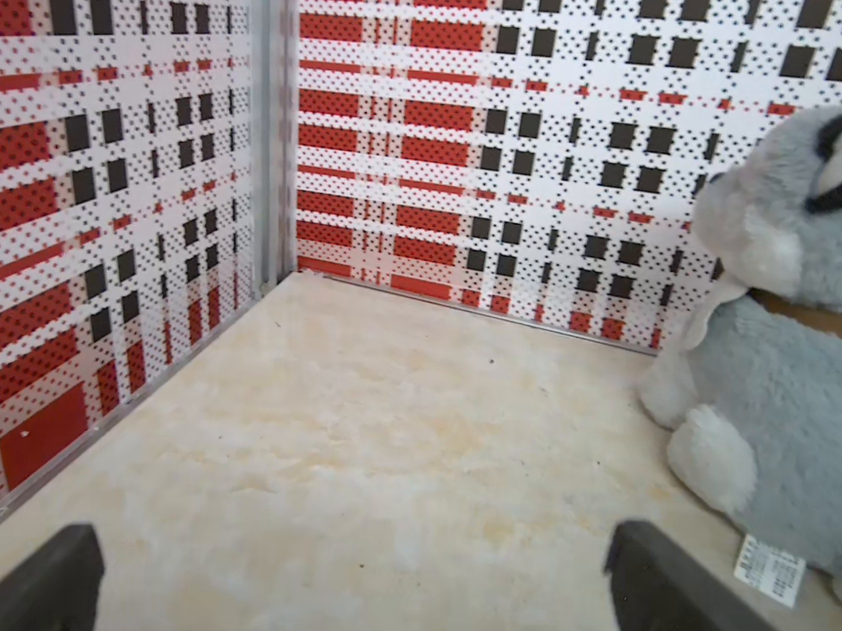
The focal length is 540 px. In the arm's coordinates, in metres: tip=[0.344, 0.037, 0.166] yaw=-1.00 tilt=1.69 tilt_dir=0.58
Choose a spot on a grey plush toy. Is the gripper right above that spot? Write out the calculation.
Grey plush toy: at (803, 383)
Spot straight below the gripper: below the picture
Gap right in the picture ≈ 0.241 m
Gap up in the picture ≈ 0.168 m
Picture right, in the arm's axes = (cos(yaw), sin(yaw)) = (cos(-1.00), sin(-1.00)) = (0.540, -0.841)
Picture up, in the arm's axes = (-sin(yaw), cos(yaw)) = (0.841, 0.540)
Move = gap right × picture right + gap up × picture up = 0.241 × (0.540, -0.841) + 0.168 × (0.841, 0.540) = (0.271, -0.112) m
New position = tip + move = (0.344, 0.037) + (0.271, -0.112) = (0.615, -0.075) m
Distance to move = √(0.271² + (-0.112)²) = 0.293 m
Lined up (within 0.02 m)? 0.293 ≥ 0.02, so no
